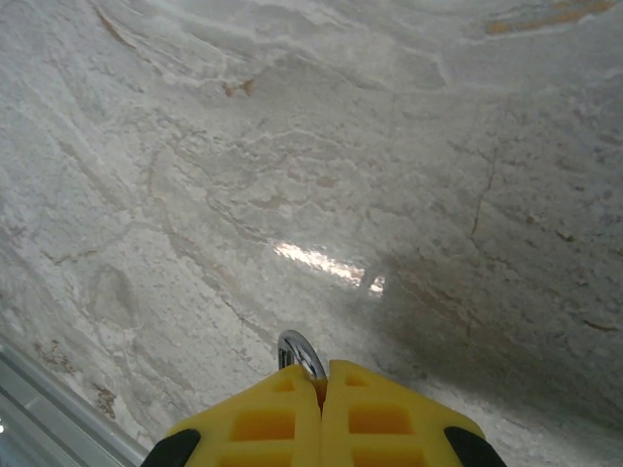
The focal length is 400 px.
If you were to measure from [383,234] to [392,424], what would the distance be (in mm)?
48

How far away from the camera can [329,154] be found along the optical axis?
10.8cm

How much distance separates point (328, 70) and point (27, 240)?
186 millimetres

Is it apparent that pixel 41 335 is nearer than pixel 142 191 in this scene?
No

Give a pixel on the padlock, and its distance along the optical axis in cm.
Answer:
(298, 351), 9.1 cm

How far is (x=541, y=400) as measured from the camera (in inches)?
3.68

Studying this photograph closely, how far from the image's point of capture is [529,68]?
0.081 m

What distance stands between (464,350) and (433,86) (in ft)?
0.217

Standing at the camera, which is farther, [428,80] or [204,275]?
[204,275]

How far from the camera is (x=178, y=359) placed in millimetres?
160

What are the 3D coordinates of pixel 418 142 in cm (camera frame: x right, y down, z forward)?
(2.6, -2.2, 9.6)

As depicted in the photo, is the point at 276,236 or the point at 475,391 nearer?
the point at 475,391

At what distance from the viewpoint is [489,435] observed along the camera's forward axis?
0.102 m

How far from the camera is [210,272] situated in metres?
0.140

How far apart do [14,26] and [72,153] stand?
0.196 feet

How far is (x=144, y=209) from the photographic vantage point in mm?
151

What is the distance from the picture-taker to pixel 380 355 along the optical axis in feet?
0.371

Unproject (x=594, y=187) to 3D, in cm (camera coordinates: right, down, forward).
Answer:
(5.8, -1.0, 8.0)
